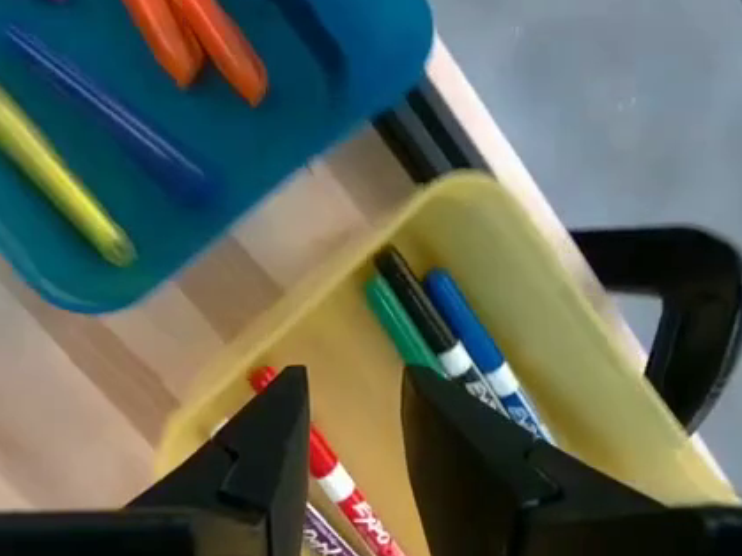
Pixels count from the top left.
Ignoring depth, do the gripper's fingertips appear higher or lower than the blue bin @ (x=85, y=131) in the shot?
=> lower
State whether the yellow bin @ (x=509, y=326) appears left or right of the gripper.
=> right
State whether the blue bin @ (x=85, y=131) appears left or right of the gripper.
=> left
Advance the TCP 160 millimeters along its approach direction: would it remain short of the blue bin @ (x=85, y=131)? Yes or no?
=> no
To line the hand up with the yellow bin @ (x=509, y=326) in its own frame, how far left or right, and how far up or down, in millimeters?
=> right by 68 millimeters, then down by 36 millimeters
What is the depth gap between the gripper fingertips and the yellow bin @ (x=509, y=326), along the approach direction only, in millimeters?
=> ~107 millimeters
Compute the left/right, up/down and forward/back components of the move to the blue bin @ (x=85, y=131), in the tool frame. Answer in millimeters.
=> left by 85 millimeters, then up by 37 millimeters, then forward by 105 millimeters
